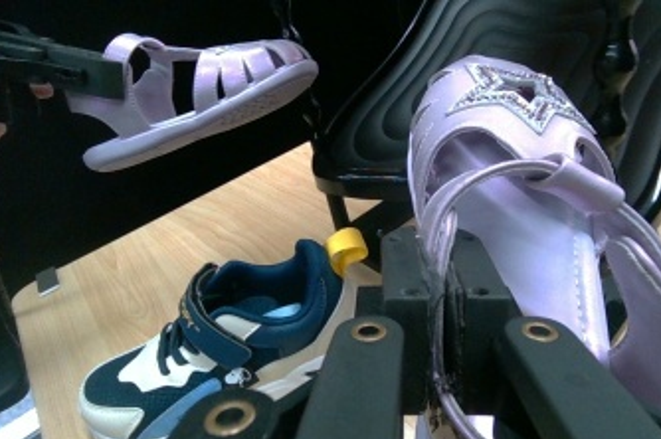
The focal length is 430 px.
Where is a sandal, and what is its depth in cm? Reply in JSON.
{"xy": [254, 74], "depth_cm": 27.8}
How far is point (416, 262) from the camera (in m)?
0.091
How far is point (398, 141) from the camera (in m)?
0.355
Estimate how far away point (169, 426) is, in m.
0.275
